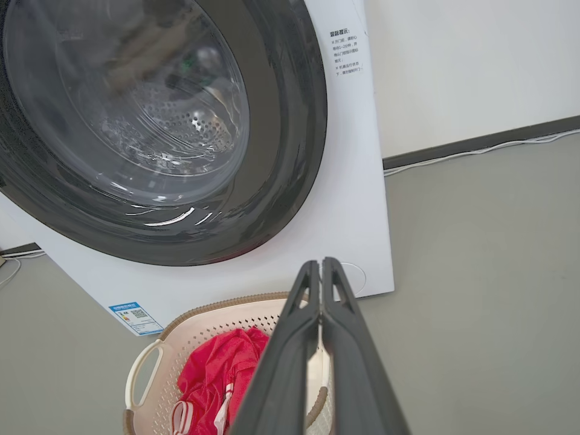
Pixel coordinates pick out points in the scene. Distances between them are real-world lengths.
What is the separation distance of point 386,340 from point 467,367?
139 millimetres

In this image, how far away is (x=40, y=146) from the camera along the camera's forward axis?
46.1 cm

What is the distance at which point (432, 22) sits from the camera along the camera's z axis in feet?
2.572

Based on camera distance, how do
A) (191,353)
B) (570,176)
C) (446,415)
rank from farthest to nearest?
(570,176), (191,353), (446,415)

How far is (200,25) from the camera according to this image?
39.2cm

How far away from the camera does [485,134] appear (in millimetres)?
943

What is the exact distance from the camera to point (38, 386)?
704 millimetres

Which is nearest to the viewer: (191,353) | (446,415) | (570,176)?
(446,415)

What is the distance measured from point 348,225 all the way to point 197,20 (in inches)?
14.05

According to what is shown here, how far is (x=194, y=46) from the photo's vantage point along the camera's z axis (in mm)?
417

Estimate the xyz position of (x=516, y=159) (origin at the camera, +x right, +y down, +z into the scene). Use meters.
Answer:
(0.697, -0.182, 0.860)

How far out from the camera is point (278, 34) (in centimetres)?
34.0

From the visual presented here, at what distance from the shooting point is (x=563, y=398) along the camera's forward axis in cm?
36.2

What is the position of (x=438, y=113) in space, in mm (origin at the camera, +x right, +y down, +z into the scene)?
(471, -330, 924)

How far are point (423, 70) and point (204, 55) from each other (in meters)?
0.697

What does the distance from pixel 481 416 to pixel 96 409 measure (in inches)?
28.36

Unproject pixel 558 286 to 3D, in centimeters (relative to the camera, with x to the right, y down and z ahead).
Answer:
(50.9, 12.9, 50.2)

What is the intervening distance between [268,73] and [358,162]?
0.575ft

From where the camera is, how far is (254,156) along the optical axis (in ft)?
1.401

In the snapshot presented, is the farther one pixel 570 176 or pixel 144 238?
pixel 570 176

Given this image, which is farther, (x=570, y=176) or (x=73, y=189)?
(x=570, y=176)

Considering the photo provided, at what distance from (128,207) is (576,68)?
1218 millimetres

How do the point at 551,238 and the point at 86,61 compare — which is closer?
the point at 86,61
